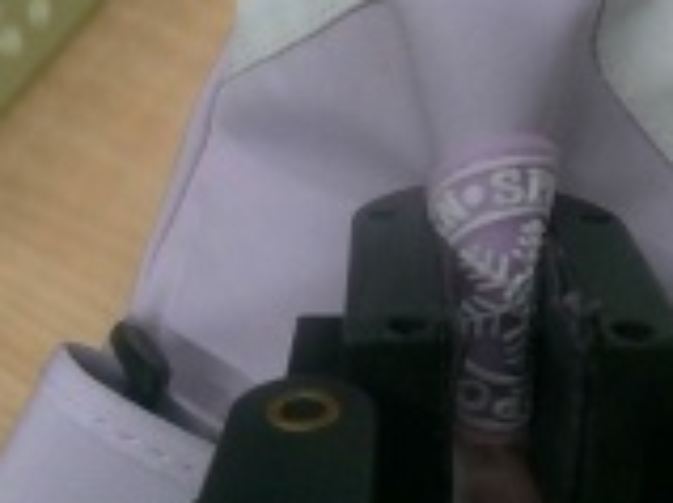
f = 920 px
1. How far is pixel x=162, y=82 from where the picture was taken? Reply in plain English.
The estimated depth of pixel x=162, y=82 from the camera is 32.6 cm.
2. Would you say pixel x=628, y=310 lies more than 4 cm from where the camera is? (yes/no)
yes
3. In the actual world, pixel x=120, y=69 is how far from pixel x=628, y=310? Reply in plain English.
As the crow flies, pixel x=120, y=69 to pixel x=628, y=310 is 28.2 cm.
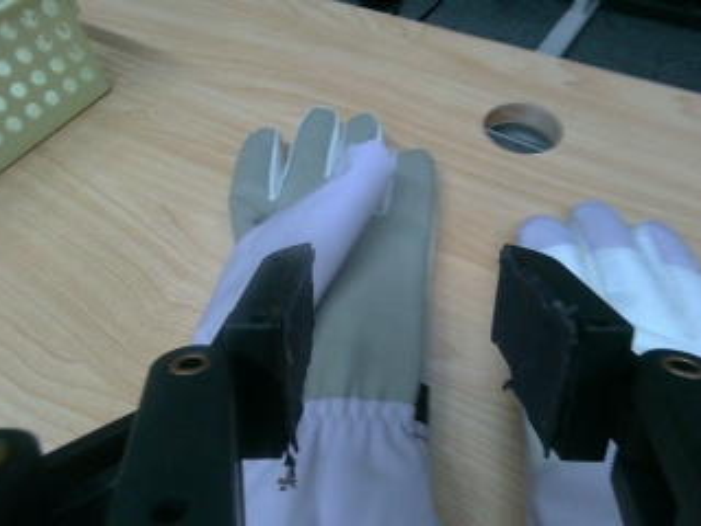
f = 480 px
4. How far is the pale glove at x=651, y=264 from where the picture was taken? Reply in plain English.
The estimated depth of the pale glove at x=651, y=264 from the camera is 20.6 cm.
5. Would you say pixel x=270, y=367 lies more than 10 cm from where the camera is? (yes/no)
no
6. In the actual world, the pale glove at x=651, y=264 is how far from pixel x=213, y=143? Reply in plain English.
As the crow flies, the pale glove at x=651, y=264 to pixel x=213, y=143 is 26.1 cm.
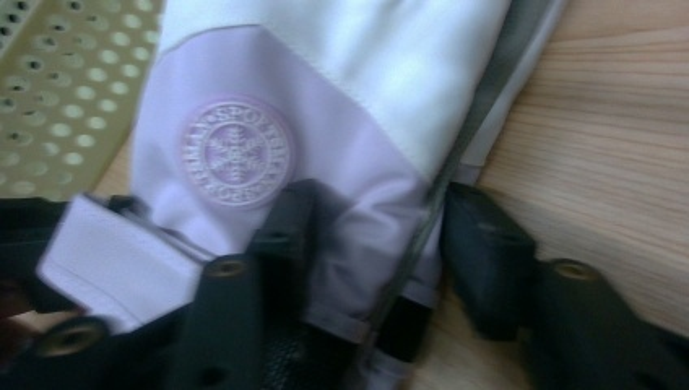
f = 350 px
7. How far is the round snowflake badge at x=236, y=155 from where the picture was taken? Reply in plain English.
The estimated depth of the round snowflake badge at x=236, y=155 from the camera is 10.0 cm.
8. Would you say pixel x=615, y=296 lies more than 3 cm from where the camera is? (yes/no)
yes
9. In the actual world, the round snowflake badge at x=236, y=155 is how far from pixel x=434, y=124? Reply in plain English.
As the crow flies, the round snowflake badge at x=236, y=155 to pixel x=434, y=124 is 5.5 cm.
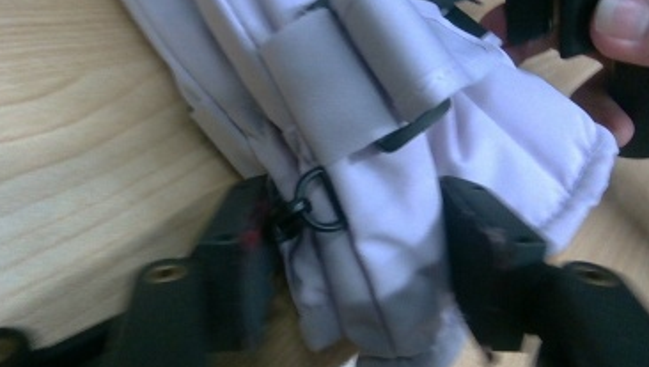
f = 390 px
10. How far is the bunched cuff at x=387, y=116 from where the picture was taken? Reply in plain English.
The estimated depth of the bunched cuff at x=387, y=116 from the camera is 8.0 cm.
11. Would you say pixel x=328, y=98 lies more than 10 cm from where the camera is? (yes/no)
no
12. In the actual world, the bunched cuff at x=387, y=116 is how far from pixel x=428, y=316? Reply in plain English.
As the crow flies, the bunched cuff at x=387, y=116 to pixel x=428, y=316 is 4.4 cm.
